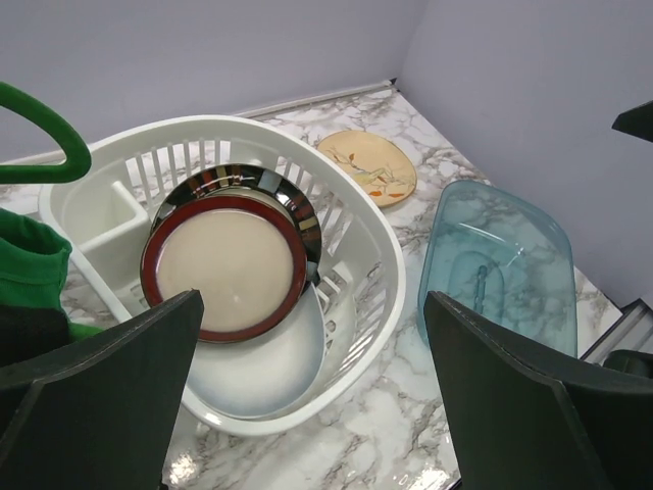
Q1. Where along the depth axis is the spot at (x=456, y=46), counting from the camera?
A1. The distance between the lens and the spot at (x=456, y=46) is 88.0 cm.

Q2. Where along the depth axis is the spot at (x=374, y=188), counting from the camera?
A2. The distance between the lens and the spot at (x=374, y=188) is 76.6 cm.

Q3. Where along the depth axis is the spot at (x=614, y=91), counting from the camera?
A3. The distance between the lens and the spot at (x=614, y=91) is 68.2 cm.

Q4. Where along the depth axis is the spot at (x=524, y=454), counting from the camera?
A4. The distance between the lens and the spot at (x=524, y=454) is 7.5 cm.

